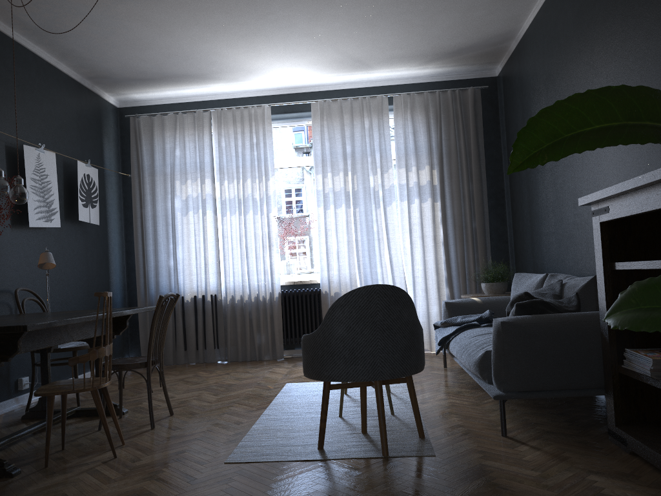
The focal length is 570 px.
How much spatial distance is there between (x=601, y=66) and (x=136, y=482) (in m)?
3.51

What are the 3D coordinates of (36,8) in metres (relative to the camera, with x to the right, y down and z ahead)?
(-2.21, -1.87, 4.30)

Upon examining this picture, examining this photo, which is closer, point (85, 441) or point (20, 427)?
point (85, 441)

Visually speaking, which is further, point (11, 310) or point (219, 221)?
point (219, 221)

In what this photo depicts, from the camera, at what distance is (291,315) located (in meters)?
6.21

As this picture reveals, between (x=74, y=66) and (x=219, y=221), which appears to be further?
(x=219, y=221)

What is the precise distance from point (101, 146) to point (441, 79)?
376 centimetres

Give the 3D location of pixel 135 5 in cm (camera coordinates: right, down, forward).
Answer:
(-148, -191, 434)

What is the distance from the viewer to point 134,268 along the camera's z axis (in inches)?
256

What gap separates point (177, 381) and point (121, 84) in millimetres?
3150

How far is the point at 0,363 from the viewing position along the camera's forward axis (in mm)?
2744

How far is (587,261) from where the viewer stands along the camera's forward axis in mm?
3990

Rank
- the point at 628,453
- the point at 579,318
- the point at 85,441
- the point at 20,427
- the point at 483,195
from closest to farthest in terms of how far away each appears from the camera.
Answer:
the point at 628,453 < the point at 579,318 < the point at 85,441 < the point at 20,427 < the point at 483,195

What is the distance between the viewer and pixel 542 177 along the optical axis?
4.90 meters

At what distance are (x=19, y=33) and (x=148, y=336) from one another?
3186 millimetres

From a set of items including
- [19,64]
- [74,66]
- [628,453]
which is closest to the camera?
[628,453]

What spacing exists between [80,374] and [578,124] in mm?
5436

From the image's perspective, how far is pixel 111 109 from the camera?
21.1ft

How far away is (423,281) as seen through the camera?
6.10 metres

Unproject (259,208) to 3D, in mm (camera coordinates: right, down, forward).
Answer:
(-771, -533, 6242)

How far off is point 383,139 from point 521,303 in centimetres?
349

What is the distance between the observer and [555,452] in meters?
2.60

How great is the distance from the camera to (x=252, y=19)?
4.69 metres
